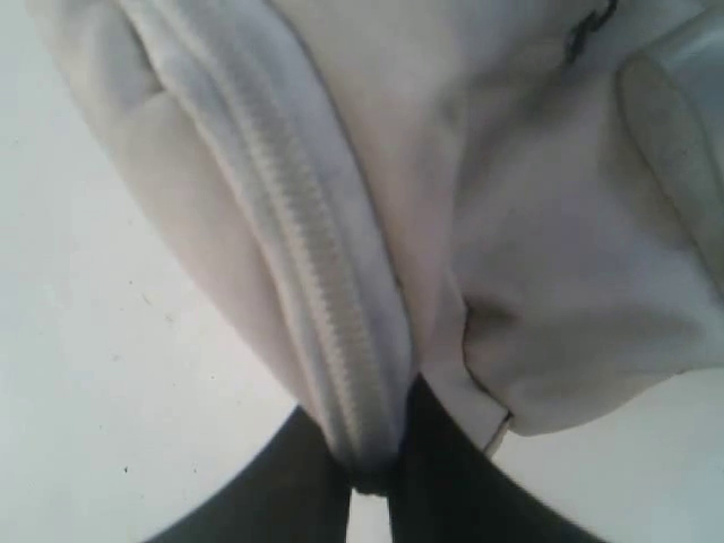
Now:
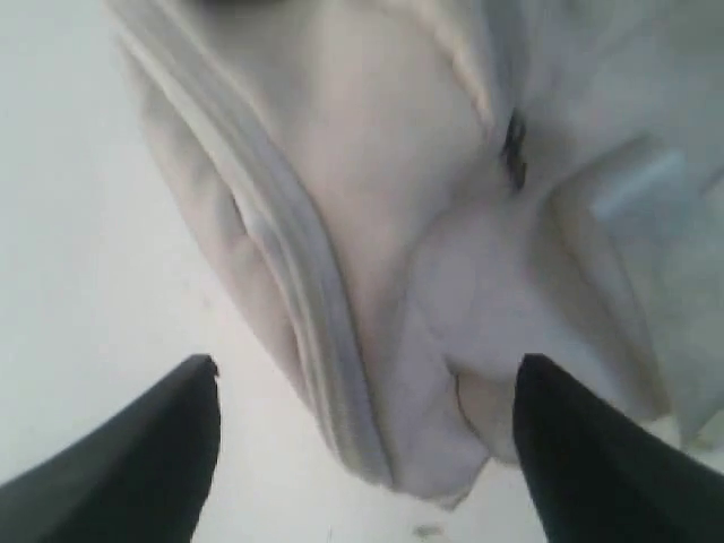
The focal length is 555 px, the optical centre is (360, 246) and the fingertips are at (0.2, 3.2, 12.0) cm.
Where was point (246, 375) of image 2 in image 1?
[213, 378]
